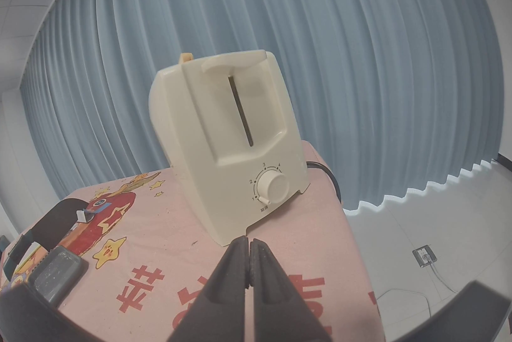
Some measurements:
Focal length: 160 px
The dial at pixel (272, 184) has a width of 3.0 cm.
